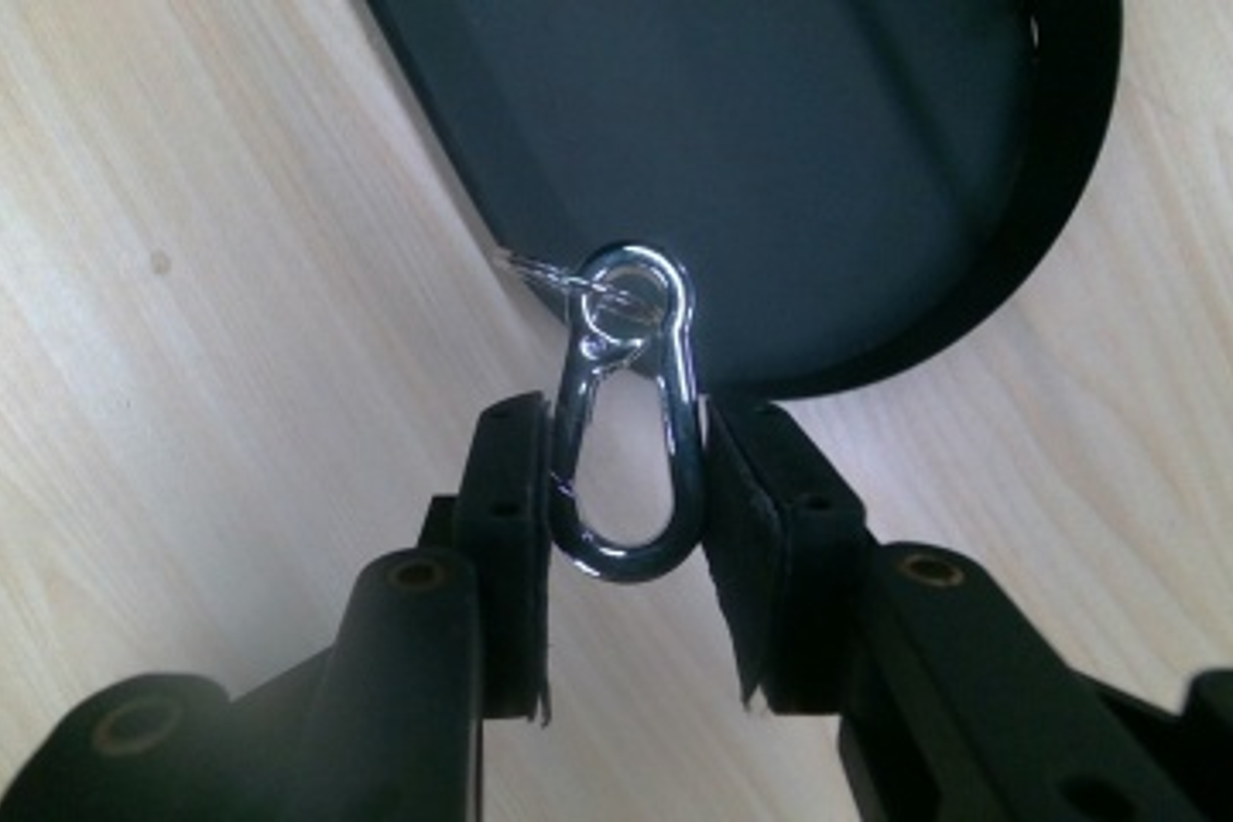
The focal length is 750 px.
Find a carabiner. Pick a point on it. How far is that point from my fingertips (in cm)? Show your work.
Where the fingertips would meet: at (619, 453), depth ≈ 11.2 cm
Carabiner: at (607, 337), depth ≈ 10.0 cm
Ahead = object depth - fingertip depth = 10.0 - 11.2 = -1.2 cm
Right of the fingertips ≈ -0.2 cm
Down from the fingertips ≈ -1.6 cm
Total distance = √(ahead² + right² + down²) = √((-1.2)² + (-0.2)² + (-1.6)²) = 2.0 cm
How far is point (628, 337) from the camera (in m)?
0.100
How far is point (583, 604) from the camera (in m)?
0.223
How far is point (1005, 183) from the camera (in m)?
0.201
